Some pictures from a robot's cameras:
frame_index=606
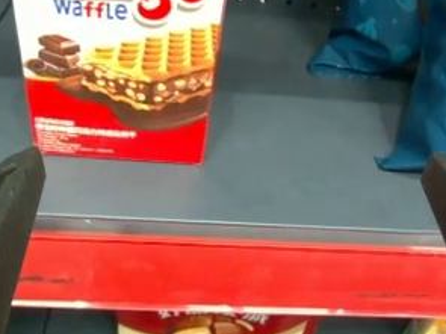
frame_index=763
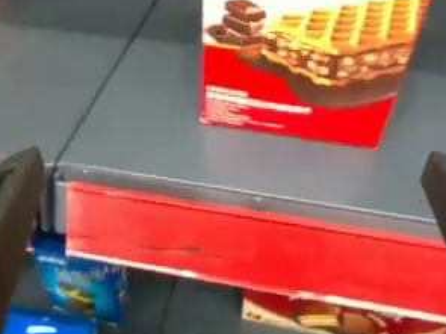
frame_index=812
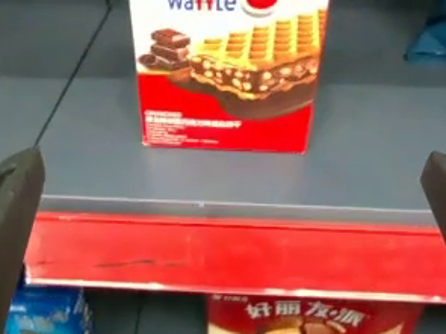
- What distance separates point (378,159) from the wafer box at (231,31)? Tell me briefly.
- Best guess: 12.3 cm.
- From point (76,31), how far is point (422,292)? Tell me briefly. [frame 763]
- About 30.4 cm, straight-line.
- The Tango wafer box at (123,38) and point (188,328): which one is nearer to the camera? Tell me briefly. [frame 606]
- The Tango wafer box at (123,38) is closer to the camera.
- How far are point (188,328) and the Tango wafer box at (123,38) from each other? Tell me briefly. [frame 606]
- Around 50.2 cm, point to point.
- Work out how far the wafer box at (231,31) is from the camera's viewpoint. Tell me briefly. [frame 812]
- Depth: 28.0 cm.
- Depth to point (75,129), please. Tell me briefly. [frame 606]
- Estimated at 30.3 cm.
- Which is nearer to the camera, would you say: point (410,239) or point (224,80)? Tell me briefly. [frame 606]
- The closer one is point (410,239).
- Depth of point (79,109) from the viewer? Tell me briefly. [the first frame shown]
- Close to 29.4 cm.
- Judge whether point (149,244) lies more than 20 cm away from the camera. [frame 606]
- Yep
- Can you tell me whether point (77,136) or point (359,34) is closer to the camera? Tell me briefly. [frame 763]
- Looks like point (359,34).
